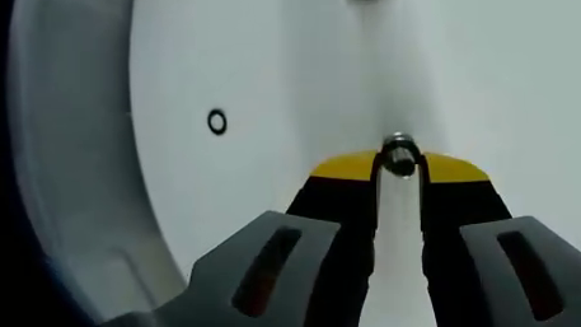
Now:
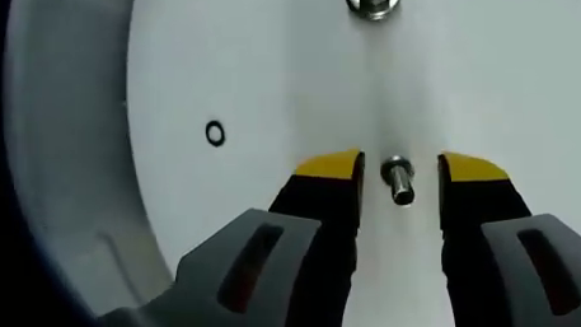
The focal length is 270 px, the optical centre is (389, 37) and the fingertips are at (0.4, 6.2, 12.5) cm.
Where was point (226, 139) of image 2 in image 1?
[228, 126]
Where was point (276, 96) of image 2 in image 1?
[275, 79]
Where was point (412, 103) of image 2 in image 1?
[411, 80]
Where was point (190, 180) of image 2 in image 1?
[195, 172]
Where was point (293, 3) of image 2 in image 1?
out of view
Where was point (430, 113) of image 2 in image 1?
[431, 89]
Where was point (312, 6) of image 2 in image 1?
out of view
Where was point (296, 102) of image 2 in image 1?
[295, 84]
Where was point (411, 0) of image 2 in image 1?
out of view
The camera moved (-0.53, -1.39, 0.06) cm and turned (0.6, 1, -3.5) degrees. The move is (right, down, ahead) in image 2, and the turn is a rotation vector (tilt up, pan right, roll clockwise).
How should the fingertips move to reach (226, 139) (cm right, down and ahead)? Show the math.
Match in image 1: (228, 126)
Lens distortion: too large to triangulate
Depth ≈ 15.4 cm
Right of the camera ≈ -11.4 cm
Down from the camera ≈ 7.1 cm
Offset = (right, down, depth) − fingertips = (-11.4, 7.1, 15.4) − (0.4, 6.2, 12.5) = (-11.8, 0.9, 2.9) cm
Between the fingers? no
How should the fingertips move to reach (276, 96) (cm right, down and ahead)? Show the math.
Match in image 1: (275, 79)
Lens distortion: too large to triangulate
Depth ≈ 16.4 cm
Right of the camera ≈ -7.4 cm
Down from the camera ≈ 3.9 cm
Offset = (right, down, depth) − fingertips = (-7.4, 3.9, 16.4) − (0.4, 6.2, 12.5) = (-7.8, -2.3, 3.9) cm
Between the fingers? no
